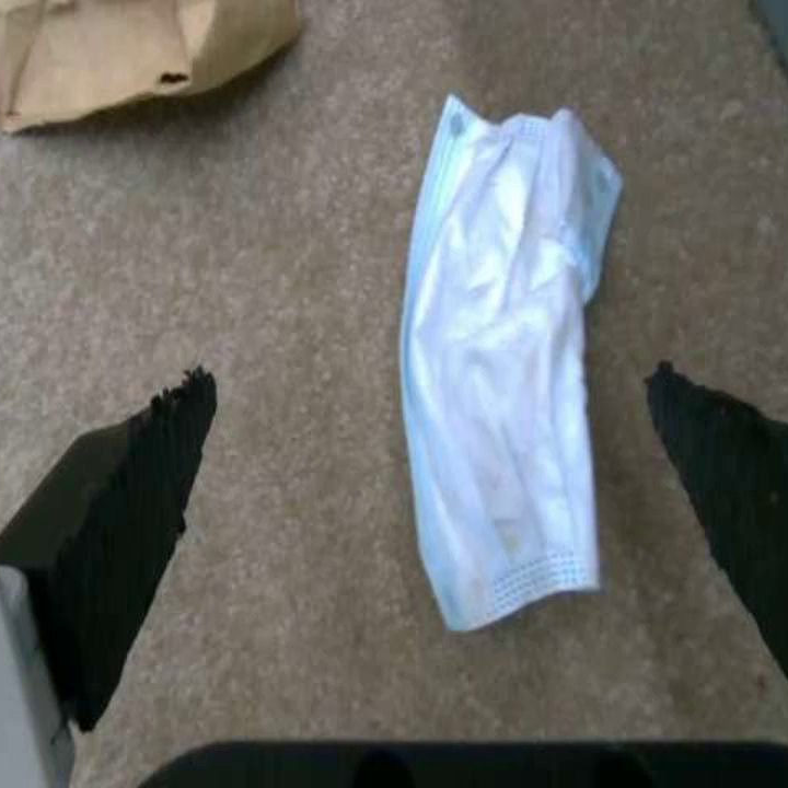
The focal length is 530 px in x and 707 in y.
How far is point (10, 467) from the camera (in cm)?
20.6
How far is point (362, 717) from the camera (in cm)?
17.2
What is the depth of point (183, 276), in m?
0.224
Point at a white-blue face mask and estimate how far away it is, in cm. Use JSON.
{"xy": [505, 362], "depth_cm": 17.7}
